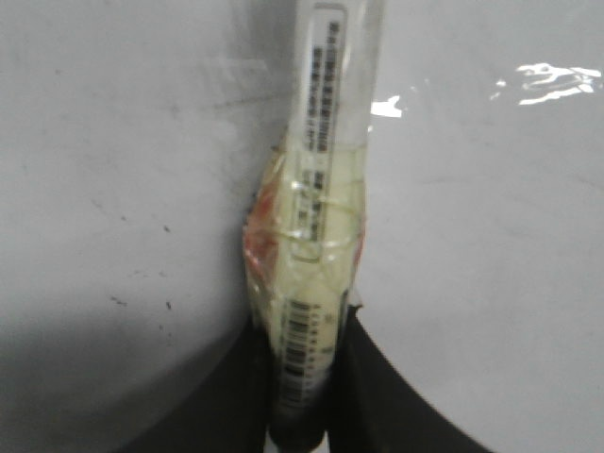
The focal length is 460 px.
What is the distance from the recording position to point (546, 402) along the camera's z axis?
143 millimetres

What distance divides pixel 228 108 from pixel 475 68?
0.195 feet

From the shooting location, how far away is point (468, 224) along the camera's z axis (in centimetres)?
12.2

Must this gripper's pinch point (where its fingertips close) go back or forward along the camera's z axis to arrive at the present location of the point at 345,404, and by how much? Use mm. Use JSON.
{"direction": "back", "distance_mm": 32}

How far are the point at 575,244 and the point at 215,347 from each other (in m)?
0.10

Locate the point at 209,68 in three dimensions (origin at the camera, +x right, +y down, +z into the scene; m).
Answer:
(-0.021, -0.031, 0.104)

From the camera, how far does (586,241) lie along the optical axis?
130 mm

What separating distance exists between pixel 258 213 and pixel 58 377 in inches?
2.69

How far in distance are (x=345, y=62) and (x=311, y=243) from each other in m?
0.03

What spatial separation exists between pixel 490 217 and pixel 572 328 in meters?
0.05

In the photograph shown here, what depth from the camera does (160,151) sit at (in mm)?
106

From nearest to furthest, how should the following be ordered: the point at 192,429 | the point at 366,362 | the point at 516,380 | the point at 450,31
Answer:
the point at 192,429
the point at 366,362
the point at 450,31
the point at 516,380

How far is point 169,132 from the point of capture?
0.11 m

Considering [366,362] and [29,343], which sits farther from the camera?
[29,343]

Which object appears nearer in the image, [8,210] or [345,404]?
[345,404]

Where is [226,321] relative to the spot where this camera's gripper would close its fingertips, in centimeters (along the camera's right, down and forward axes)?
(-1.9, -0.4, 0.3)

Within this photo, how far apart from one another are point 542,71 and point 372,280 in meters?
0.07

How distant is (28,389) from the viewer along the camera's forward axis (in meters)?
0.12

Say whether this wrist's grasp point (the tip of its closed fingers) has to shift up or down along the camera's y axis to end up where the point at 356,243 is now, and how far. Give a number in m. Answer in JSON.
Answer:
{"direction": "up", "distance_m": 0.026}

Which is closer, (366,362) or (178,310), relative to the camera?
(366,362)

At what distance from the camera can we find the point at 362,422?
0.226 feet

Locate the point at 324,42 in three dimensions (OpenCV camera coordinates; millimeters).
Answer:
(4, -28, 80)

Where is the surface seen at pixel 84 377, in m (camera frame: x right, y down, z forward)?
(-0.054, 0.042, 0.117)

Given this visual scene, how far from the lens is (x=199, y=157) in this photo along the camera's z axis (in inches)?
4.25

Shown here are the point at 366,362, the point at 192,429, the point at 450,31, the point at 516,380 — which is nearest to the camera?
the point at 192,429

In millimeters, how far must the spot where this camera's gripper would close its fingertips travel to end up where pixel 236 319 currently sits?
17

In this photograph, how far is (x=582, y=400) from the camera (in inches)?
5.72
